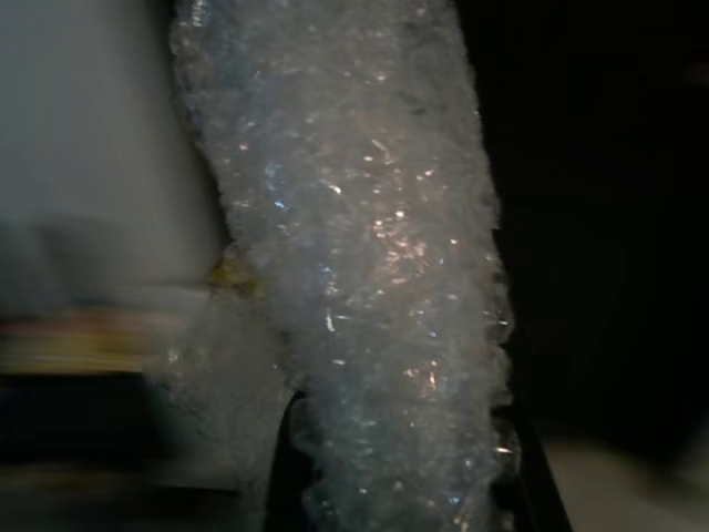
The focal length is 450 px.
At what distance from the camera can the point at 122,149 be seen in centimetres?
90.1

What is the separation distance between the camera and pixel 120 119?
877mm

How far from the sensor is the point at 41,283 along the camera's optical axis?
1002 mm

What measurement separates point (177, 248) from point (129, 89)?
325mm

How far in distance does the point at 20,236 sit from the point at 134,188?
0.288 m

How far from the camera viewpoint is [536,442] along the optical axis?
7.7cm

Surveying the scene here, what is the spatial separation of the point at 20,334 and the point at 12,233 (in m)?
0.284

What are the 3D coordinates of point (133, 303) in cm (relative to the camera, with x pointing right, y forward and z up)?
(-41.9, 84.8, -8.0)

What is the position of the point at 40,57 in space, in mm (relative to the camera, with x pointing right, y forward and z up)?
(-590, 840, 382)

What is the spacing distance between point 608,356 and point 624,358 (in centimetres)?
3.1

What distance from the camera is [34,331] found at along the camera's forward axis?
81.5 cm

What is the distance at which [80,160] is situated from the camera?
2.983ft

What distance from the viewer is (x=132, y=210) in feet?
3.127

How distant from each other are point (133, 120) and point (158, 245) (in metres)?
0.261

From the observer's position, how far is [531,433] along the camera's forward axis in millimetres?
77

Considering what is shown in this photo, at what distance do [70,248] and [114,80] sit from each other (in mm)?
385

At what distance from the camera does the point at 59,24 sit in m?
0.823

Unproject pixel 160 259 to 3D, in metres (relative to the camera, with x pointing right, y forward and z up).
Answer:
(-0.427, 0.983, 0.002)
